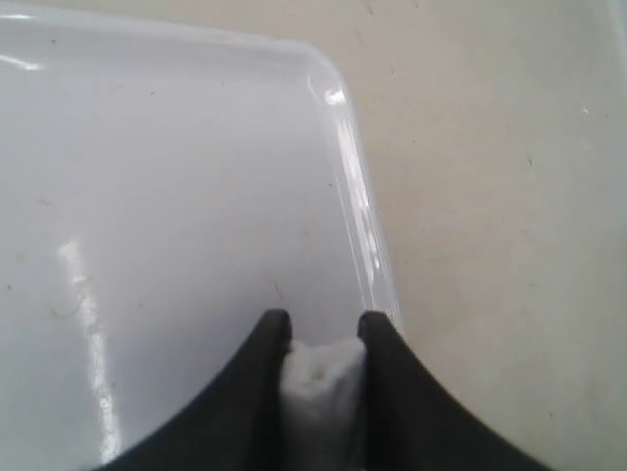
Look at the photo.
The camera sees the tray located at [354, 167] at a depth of 28 cm.
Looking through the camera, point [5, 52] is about 17 cm away.
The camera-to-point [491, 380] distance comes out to 35 cm.
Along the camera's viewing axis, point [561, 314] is 44 cm out.
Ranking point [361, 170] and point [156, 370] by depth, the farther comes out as point [361, 170].
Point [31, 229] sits 17 cm from the camera.
